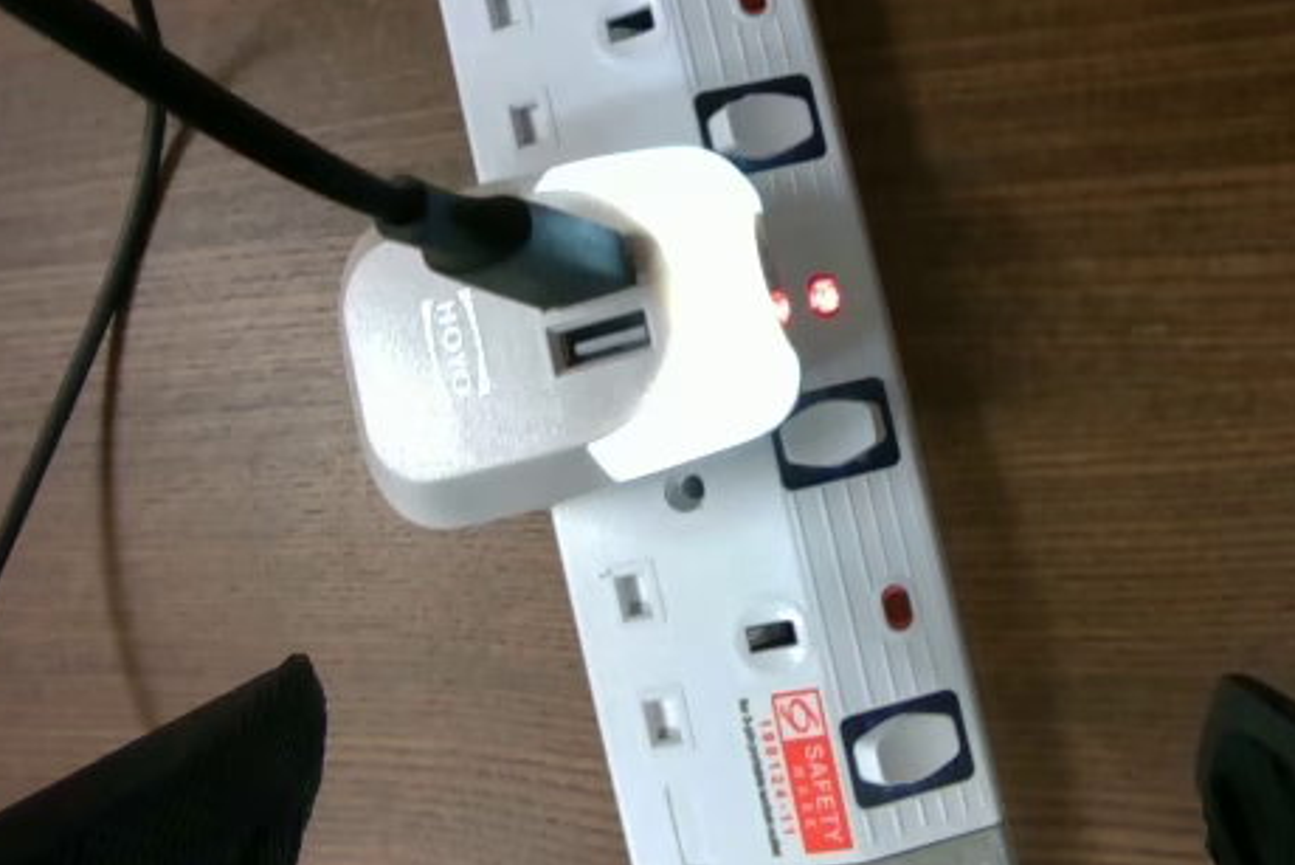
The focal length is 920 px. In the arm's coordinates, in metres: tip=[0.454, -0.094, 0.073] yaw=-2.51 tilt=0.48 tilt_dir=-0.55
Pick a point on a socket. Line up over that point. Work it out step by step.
Socket: at (772, 581)
Where the gripper would land: (832, 595)
Offset right in the image: about -0.010 m
Offset up in the image: about 0.003 m
Image right, in the arm's axes = (cos(yaw), sin(yaw)) = (cos(-2.51), sin(-2.51)) = (-0.807, -0.590)
Image up, in the arm's axes = (-sin(yaw), cos(yaw)) = (0.590, -0.807)
Move = offset right * image right + offset up * image up = -0.010 * (-0.807, -0.590) + 0.003 * (0.590, -0.807) = (0.010, 0.003) m
New position = tip + move = (0.454, -0.094) + (0.010, 0.003) = (0.464, -0.091) m
Distance to move = sqrt(0.010^2 + 0.003^2) = 0.010 m
Lined up before moving (within 0.02 m)? 0.010 < 0.02, so yes
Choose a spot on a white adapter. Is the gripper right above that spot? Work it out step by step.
White adapter: at (561, 328)
Where the gripper would land: (832, 595)
Offset right in the image: about -0.033 m
Offset up in the image: about 0.043 m
Image right, in the arm's axes = (cos(yaw), sin(yaw)) = (cos(-2.51), sin(-2.51)) = (-0.807, -0.590)
Image up, in the arm's axes = (-sin(yaw), cos(yaw)) = (0.590, -0.807)
Move = offset right * image right + offset up * image up = -0.033 * (-0.807, -0.590) + 0.043 * (0.590, -0.807) = (0.052, -0.015) m
New position = tip + move = (0.454, -0.094) + (0.052, -0.015) = (0.506, -0.109) m
Distance to move = sqrt(0.052^2 + (-0.015)^2) = 0.054 m
Lined up (within 0.02 m)? 0.054 >= 0.02, so no
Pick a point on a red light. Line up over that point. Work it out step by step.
Red light: at (823, 302)
Where the gripper would land: (832, 595)
Offset right in the image: about -0.002 m
Offset up in the image: about 0.050 m
Image right, in the arm's axes = (cos(yaw), sin(yaw)) = (cos(-2.51), sin(-2.51)) = (-0.807, -0.590)
Image up, in the arm's axes = (-sin(yaw), cos(yaw)) = (0.590, -0.807)
Move = offset right * image right + offset up * image up = -0.002 * (-0.807, -0.590) + 0.050 * (0.590, -0.807) = (0.031, -0.039) m
New position = tip + move = (0.454, -0.094) + (0.031, -0.039) = (0.485, -0.133) m
Distance to move = sqrt(0.031^2 + (-0.039)^2) = 0.050 m
Lined up before moving (within 0.02 m)? 0.050 >= 0.02, so no
